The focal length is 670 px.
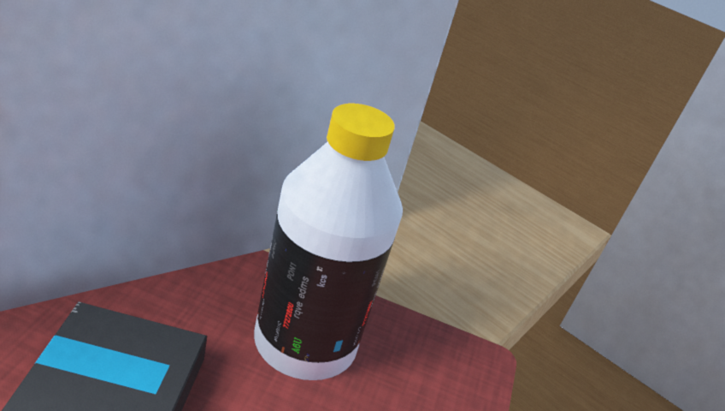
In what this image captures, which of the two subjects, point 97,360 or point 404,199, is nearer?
point 97,360

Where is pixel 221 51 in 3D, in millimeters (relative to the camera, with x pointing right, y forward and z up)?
(-72, 343, 78)

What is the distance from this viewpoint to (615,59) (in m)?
3.184

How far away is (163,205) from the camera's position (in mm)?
383

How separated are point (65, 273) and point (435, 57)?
257 mm

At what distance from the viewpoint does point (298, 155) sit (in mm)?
419

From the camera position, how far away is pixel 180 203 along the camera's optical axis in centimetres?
39.0

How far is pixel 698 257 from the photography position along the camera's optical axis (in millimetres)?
1305

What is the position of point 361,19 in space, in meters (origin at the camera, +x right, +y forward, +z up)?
(-0.001, 0.380, 0.105)

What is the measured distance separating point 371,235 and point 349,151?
0.138ft

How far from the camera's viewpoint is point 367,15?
0.381m

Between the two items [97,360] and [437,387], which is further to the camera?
[437,387]

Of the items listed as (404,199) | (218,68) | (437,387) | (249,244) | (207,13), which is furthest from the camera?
(404,199)

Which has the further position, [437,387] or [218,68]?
[437,387]

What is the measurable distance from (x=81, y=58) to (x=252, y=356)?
18.1cm

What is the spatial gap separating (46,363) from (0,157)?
10.0cm

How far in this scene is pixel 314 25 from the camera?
36.5 cm

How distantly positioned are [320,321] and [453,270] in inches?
6.36

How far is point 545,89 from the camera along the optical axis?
2.696m

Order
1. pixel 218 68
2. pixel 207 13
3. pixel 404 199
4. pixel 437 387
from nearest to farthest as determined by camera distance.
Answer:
pixel 207 13 < pixel 218 68 < pixel 437 387 < pixel 404 199

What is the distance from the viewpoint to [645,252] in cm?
137.1

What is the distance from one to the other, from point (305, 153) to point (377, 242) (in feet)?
0.380

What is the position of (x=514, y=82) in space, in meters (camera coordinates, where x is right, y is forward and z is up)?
(0.603, 2.678, 0.488)
